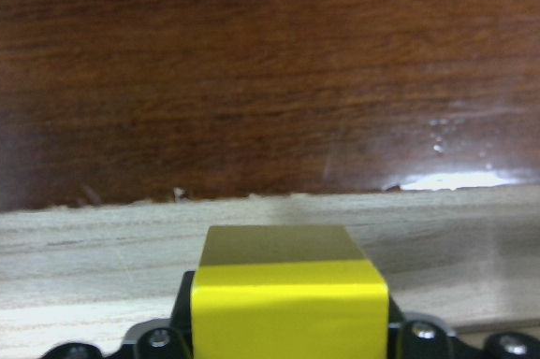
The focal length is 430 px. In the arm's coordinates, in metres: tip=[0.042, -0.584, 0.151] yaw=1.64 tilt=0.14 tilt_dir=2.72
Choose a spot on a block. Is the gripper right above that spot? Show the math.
Block: at (286, 297)
Going straight down, the gripper lands at: (276, 291)
Offset right in the image: about -0.005 m, after correcting for the viewing angle (in raw pixels, the point is right of the landing spot)
Offset up in the image: about 0.016 m
Image right, in the arm's axes = (cos(yaw), sin(yaw)) = (cos(1.64), sin(1.64)) = (-0.069, 0.998)
Image up, in the arm's axes = (-sin(yaw), cos(yaw)) = (-0.998, -0.069)
Move = offset right * image right + offset up * image up = -0.005 * (-0.069, 0.998) + 0.016 * (-0.998, -0.069) = (-0.016, -0.006) m
New position = tip + move = (0.042, -0.584) + (-0.016, -0.006) = (0.026, -0.590) m
Distance to move = sqrt((-0.016)^2 + (-0.006)^2) = 0.017 m
Lined up (within 0.02 m)? 0.017 < 0.02, so yes
